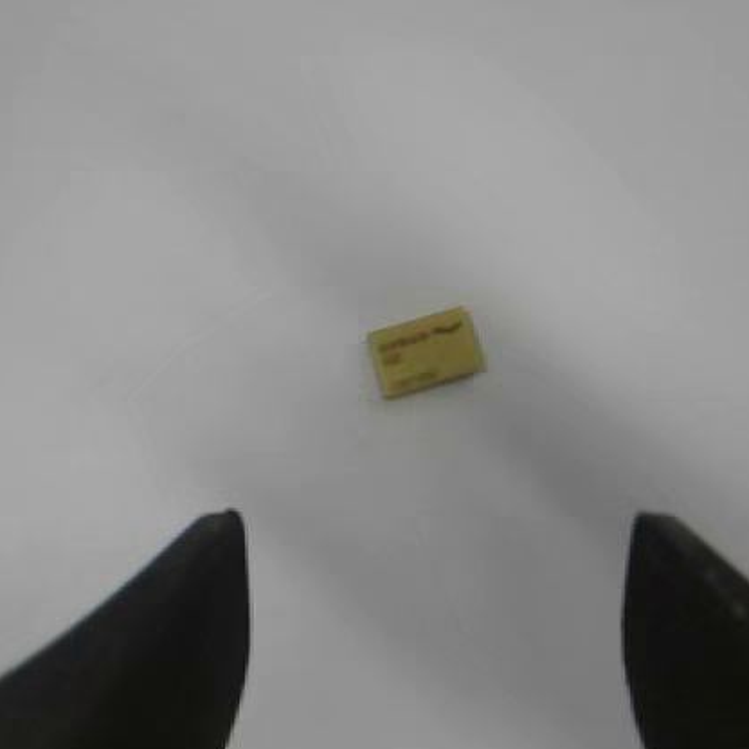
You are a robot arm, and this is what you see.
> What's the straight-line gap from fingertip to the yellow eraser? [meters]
0.152 m
